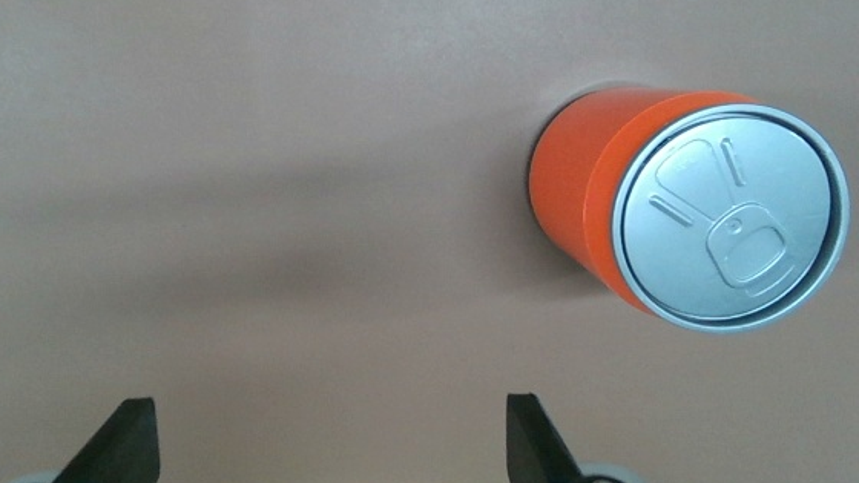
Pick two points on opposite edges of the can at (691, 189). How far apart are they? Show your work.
Actual span ~ 16.3 cm
Endpoints: (642, 310), (731, 94)
Span in the image = sqrt((731 - 642)**2 + (310 - 94)**2) = 234 px
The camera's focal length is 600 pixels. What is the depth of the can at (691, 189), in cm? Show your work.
Depth = focal length * actual span / span in the image = 600 * 16.3 / 234 = 41.8 cm
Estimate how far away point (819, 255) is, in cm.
42.2
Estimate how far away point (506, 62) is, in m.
0.587
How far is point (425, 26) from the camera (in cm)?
58.1
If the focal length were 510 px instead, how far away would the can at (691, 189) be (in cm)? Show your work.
Depth = focal length * actual span / span in the image = 510 * 16.3 / 234 = 35.5 cm
